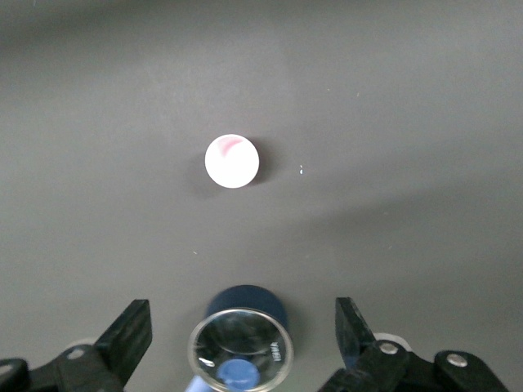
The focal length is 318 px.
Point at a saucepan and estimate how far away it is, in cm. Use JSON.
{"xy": [242, 346], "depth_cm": 56.7}
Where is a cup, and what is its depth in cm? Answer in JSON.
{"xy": [232, 161], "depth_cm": 47.5}
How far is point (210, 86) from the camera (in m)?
0.501
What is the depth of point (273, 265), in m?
0.574
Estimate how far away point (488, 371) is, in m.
0.093
